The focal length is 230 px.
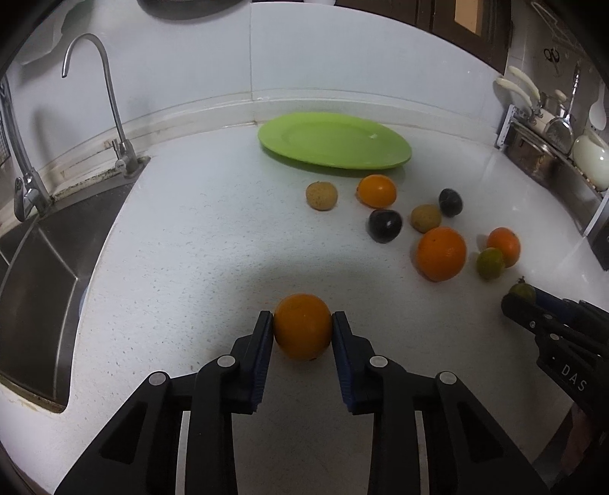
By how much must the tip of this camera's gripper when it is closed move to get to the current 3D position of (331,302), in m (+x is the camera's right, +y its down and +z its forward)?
(0.019, -0.007, 0.016)

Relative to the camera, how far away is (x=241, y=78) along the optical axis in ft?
1.01

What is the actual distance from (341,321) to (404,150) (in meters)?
0.28

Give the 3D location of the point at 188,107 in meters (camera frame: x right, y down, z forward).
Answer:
(-0.203, -0.270, 0.320)

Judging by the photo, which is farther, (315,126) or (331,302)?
(315,126)

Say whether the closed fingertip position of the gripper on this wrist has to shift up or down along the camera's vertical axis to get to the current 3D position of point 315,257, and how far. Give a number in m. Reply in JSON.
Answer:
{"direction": "up", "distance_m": 0.035}

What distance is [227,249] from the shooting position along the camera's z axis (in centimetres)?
17.2

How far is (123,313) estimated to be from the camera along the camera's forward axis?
0.429 ft

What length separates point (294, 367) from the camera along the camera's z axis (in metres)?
0.12

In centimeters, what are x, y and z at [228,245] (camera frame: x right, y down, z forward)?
(-5.7, -1.0, 17.5)

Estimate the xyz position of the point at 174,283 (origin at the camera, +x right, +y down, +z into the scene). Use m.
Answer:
(-0.092, 0.018, 0.150)

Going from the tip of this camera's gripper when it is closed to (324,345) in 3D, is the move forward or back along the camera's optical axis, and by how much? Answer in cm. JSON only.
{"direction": "back", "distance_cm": 3.0}

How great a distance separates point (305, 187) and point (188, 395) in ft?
0.68

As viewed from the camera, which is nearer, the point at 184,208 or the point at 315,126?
the point at 184,208

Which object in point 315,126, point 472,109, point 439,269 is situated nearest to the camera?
point 439,269

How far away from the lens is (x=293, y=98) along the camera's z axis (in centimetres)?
35.6

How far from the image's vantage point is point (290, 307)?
104mm

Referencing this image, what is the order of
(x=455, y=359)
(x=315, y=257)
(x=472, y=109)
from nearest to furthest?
(x=455, y=359)
(x=315, y=257)
(x=472, y=109)

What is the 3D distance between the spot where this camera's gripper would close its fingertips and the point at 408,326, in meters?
0.07

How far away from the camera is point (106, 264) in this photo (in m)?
0.16

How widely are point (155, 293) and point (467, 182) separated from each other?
0.40 meters

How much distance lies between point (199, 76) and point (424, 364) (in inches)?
18.93

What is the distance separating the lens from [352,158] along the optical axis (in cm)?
26.3

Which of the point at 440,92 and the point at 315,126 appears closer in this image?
the point at 315,126

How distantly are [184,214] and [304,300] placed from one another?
15.8 centimetres

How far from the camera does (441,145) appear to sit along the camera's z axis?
0.37m

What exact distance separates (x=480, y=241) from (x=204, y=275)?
260 mm
